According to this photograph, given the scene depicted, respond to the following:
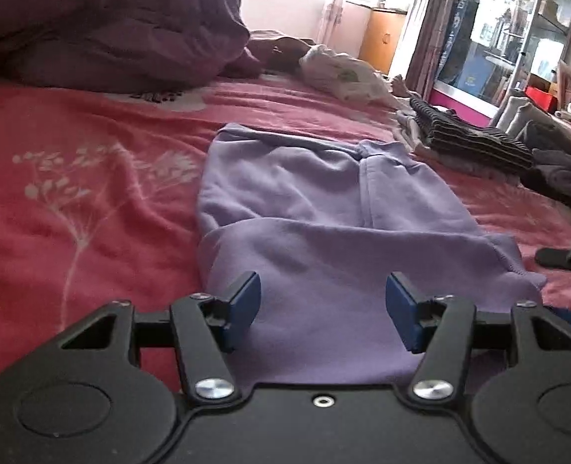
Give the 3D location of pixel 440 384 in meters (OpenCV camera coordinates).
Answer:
(0.028, 0.029, 0.061)

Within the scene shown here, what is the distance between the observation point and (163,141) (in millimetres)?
403

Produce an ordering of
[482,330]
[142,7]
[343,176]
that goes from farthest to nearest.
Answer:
[142,7]
[343,176]
[482,330]

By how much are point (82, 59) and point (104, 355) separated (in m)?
0.607

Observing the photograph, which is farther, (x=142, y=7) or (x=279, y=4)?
(x=279, y=4)

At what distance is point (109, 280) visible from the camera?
0.222 metres

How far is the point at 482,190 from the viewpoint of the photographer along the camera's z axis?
0.505 m

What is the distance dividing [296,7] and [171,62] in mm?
3097

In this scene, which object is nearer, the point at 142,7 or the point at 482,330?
the point at 482,330

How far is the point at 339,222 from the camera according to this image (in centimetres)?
33.0

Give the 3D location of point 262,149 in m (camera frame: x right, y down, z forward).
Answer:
(-0.027, -0.092, 0.411)

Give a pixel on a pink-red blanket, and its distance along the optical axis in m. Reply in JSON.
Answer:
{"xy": [48, 192], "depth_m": 0.275}

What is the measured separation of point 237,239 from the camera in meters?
0.228

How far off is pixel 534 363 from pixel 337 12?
145.73 inches

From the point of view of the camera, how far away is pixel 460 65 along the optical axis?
196.3 cm

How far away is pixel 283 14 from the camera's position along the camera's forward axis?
3.070 metres

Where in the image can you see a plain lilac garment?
[323, 218]

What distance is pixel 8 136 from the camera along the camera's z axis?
1.091ft

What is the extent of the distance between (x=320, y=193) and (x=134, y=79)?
0.408 metres
